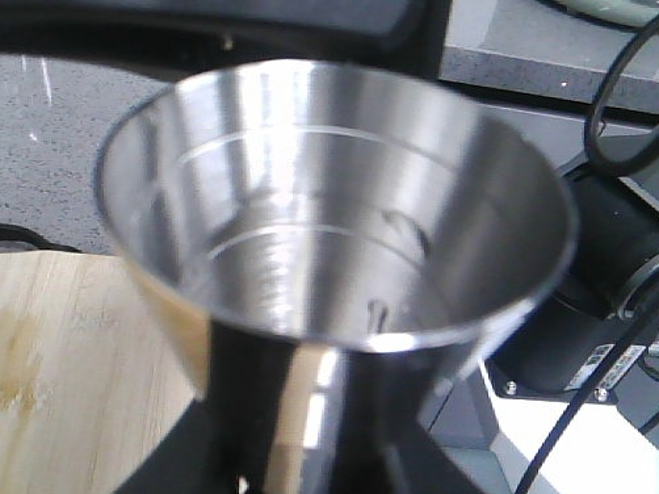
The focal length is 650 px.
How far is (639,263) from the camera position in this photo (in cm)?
38.5

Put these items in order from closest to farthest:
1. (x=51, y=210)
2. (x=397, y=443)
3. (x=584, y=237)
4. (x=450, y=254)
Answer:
(x=397, y=443), (x=450, y=254), (x=51, y=210), (x=584, y=237)

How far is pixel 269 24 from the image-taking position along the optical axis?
0.250ft

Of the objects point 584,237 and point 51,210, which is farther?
point 584,237

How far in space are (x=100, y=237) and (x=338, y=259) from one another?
0.28m

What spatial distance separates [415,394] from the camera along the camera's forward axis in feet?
0.22

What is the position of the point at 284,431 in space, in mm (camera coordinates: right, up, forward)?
(-5, -20, 69)

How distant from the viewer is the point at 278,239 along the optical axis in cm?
11.0

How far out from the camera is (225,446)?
0.266ft

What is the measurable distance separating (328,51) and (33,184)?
1.101 feet

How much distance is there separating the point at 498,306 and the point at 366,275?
0.094 feet

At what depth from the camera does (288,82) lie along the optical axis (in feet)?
0.30

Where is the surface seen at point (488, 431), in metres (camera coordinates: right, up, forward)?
(0.114, -0.132, 0.480)

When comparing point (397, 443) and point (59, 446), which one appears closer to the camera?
point (397, 443)

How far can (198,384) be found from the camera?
0.239 feet

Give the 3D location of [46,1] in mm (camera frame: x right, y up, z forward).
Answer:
(-27, 24, 61)

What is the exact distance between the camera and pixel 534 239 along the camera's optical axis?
84 mm

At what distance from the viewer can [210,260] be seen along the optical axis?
104mm

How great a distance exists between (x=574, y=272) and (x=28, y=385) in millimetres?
321

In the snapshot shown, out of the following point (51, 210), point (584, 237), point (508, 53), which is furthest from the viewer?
point (508, 53)

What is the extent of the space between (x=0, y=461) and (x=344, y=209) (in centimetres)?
19.4

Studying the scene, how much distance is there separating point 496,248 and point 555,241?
0.046ft

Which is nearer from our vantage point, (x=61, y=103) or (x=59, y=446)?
(x=59, y=446)
